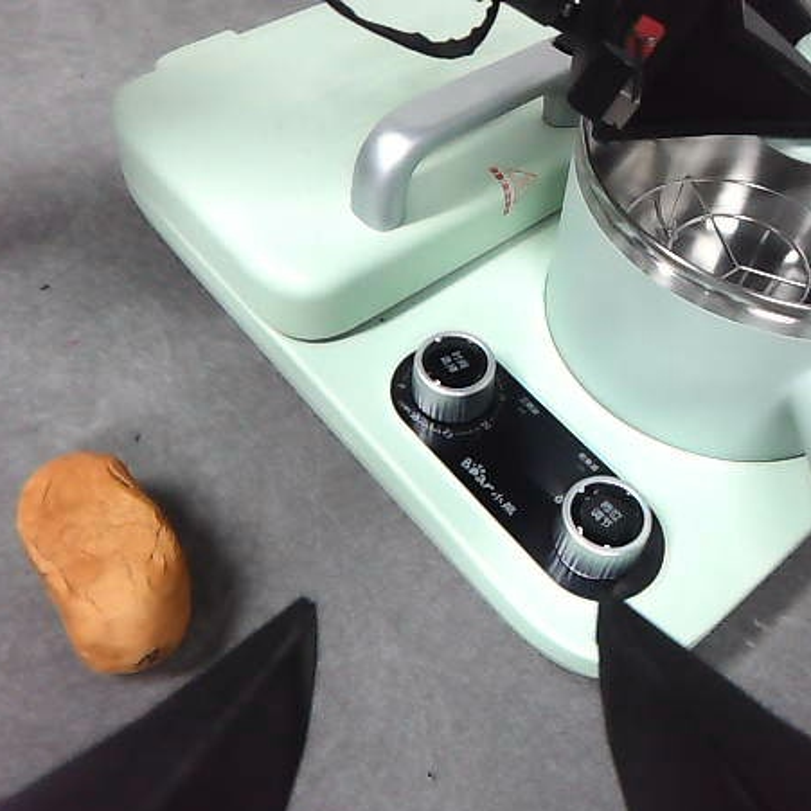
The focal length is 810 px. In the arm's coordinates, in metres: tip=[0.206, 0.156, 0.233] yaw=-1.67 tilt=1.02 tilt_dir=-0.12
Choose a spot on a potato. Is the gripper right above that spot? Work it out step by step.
Potato: pixel (105, 560)
Going straight down, the gripper lands: below the image
Offset right in the image ≈ -0.124 m
Offset up in the image ≈ 0.091 m
Image right, in the arm's axes = (cos(yaw), sin(yaw)) = (cos(-1.67), sin(-1.67)) = (-0.099, -0.995)
Image up, in the arm's axes = (-sin(yaw), cos(yaw)) = (0.995, -0.099)
Move = offset right * image right + offset up * image up = -0.124 * (-0.099, -0.995) + 0.091 * (0.995, -0.099) = (0.103, 0.114) m
Goal = tip + move = (0.206, 0.156) + (0.103, 0.114) = (0.309, 0.270) m
Length of the move = sqrt(0.103^2 + 0.114^2) = 0.154 m
Lined up (within 0.02 m)? 0.154 >= 0.02, so no
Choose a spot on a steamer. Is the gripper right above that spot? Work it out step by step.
Steamer: pixel (675, 360)
Going straight down, the gripper lands: below the image
Offset right in the image ≈ 0.082 m
Offset up in the image ≈ 0.148 m
Image right, in the arm's axes = (cos(yaw), sin(yaw)) = (cos(-1.67), sin(-1.67)) = (-0.099, -0.995)
Image up, in the arm's axes = (-sin(yaw), cos(yaw)) = (0.995, -0.099)
Move = offset right * image right + offset up * image up = 0.082 * (-0.099, -0.995) + 0.148 * (0.995, -0.099) = (0.139, -0.096) m
Goal = tip + move = (0.206, 0.156) + (0.139, -0.096) = (0.345, 0.060) m
Length of the move = sqrt(0.139^2 + (-0.096)^2) = 0.169 m
Lined up (within 0.02 m)? 0.169 >= 0.02, so no
